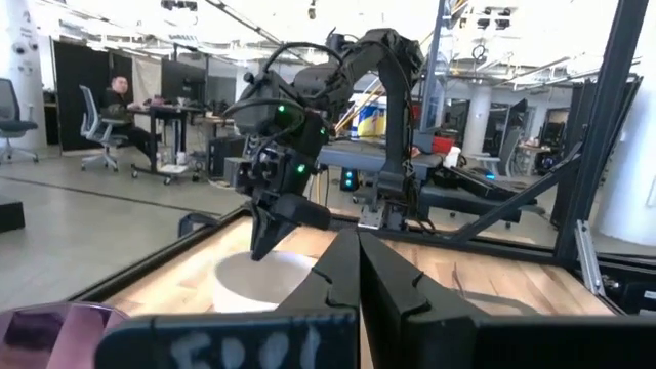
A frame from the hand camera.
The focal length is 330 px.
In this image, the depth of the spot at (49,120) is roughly 386.8 centimeters.
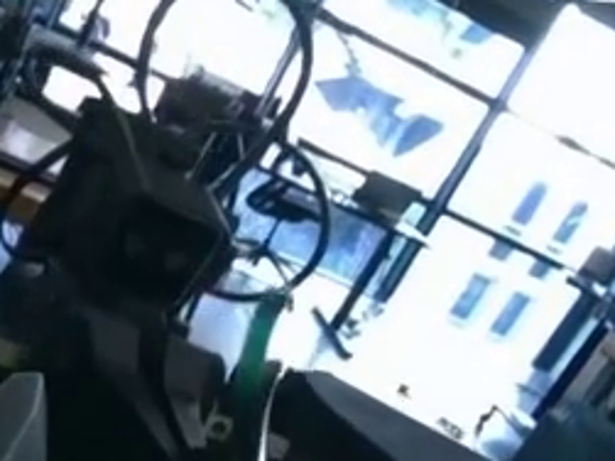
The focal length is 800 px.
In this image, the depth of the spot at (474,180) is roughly 513.0 centimeters.
